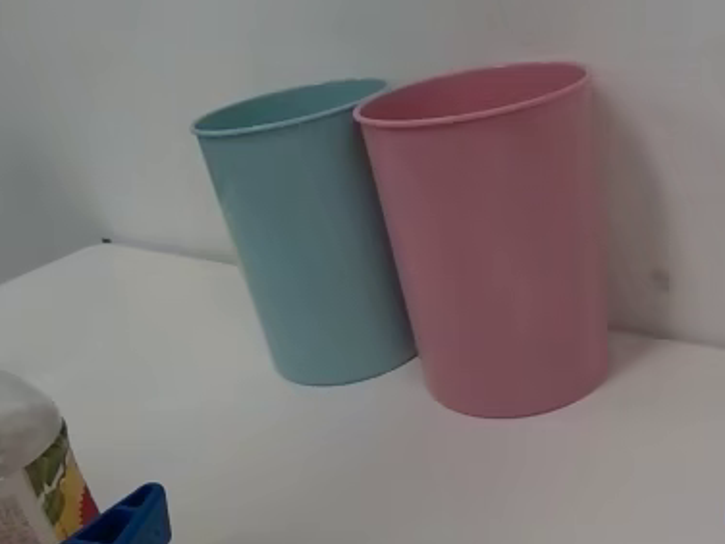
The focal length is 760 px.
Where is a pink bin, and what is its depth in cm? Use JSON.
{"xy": [492, 220], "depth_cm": 48.9}
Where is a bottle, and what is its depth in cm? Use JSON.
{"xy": [37, 490], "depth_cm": 34.3}
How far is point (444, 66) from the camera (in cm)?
62.6
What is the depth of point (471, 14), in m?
0.590
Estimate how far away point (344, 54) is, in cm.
68.4
